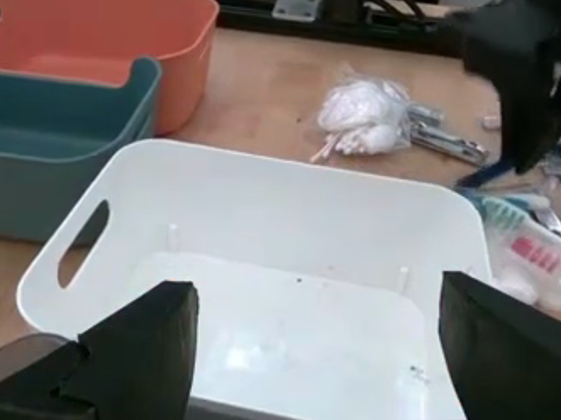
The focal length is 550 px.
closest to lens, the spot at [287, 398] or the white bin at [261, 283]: spot at [287, 398]
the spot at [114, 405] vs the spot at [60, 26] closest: spot at [114, 405]
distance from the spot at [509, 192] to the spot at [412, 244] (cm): 15.3
